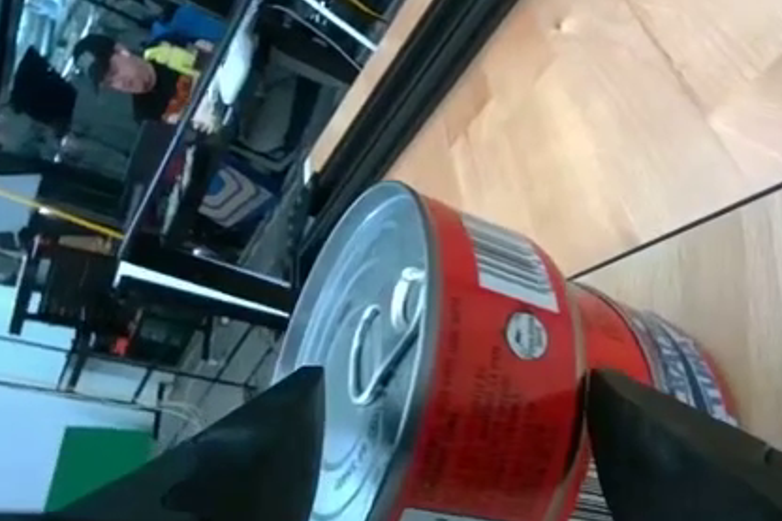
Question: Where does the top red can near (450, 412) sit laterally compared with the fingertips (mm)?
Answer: 3 millimeters left

